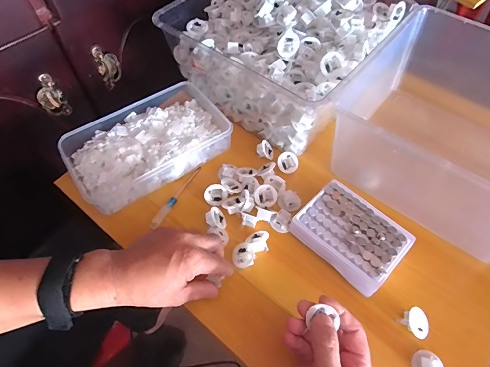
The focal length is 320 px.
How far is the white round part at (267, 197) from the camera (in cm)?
47.8
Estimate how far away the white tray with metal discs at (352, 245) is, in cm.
43.0
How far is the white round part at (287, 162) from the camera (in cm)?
51.0
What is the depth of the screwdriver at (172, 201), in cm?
49.4
